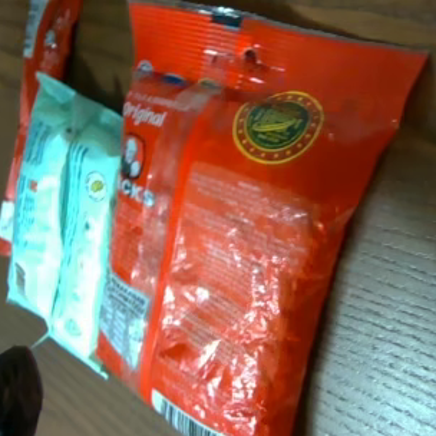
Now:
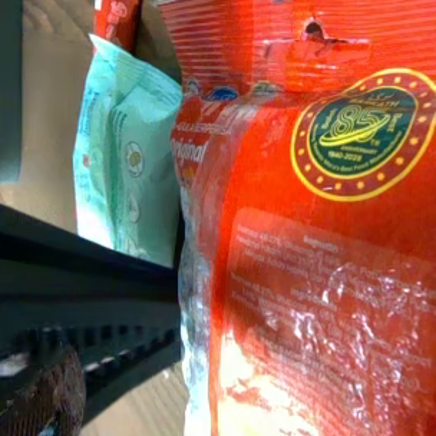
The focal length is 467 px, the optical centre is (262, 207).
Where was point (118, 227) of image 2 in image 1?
[68, 245]
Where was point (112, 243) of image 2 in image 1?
[60, 259]
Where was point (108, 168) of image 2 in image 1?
[62, 193]
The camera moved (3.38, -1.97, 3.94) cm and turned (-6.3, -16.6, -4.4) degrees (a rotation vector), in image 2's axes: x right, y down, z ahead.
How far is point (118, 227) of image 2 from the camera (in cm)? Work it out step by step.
In image 1: (68, 245)
Lens distortion: small
With the camera's turn undone = (68, 245) rotated by (6.3, 16.6, 4.4) degrees = (213, 183)
Shift in x = 213 - 118 = 95 px
Pixels from centre = 213 - 262 = -49 px
Depth = (focal length * move right - pixels from centre * move ahead) / shift = (467 * 3.38 - (-49) * 3.94) / 95 = (1578.46 - (-193.06)) / 95 = 1771.52 / 95 = 18.6 cm
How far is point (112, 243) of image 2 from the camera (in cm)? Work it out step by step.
In image 1: (60, 259)
Lens distortion: small
With the camera's turn undone = (60, 259) rotated by (6.3, 16.6, 4.4) degrees = (206, 196)
Shift in x = 206 - 112 = 94 px
Pixels from centre = 206 - 262 = -56 px
Depth = (focal length * move right - pixels from centre * move ahead) / shift = (467 * 3.38 - (-56) * 3.94) / 94 = (1578.46 - (-220.64)) / 94 = 1799.1 / 94 = 19.1 cm
